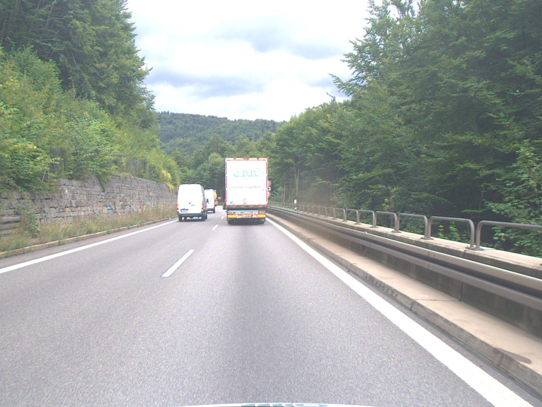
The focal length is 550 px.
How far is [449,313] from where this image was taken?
6.84m

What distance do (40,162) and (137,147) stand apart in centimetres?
2794

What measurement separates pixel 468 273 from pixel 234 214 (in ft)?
84.3

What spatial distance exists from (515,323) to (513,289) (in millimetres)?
503

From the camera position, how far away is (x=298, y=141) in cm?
6488

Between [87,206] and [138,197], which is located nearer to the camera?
[87,206]

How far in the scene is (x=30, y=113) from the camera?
20.7 metres

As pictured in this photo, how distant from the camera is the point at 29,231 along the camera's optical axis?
1721 centimetres

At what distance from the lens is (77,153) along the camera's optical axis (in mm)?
26719

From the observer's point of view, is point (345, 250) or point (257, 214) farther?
point (257, 214)

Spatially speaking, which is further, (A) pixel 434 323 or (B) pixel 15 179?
(B) pixel 15 179

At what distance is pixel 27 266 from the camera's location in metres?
12.2

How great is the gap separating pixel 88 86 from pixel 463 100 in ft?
97.4

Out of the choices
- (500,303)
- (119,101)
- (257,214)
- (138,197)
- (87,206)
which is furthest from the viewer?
(119,101)

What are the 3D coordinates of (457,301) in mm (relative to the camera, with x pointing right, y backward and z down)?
(2609, -7724, 1305)

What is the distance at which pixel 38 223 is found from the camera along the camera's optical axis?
1752cm

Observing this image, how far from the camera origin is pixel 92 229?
2239 centimetres

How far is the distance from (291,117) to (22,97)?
46.4 meters

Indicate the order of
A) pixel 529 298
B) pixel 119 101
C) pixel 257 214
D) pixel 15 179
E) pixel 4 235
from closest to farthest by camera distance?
pixel 529 298, pixel 4 235, pixel 15 179, pixel 257 214, pixel 119 101

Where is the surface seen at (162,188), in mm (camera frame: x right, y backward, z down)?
(-10951, -54781, -1488)

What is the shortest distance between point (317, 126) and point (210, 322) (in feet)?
151

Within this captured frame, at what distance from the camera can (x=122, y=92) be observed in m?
52.8

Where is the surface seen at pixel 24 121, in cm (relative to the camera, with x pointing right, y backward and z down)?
(-948, -2078, -301)
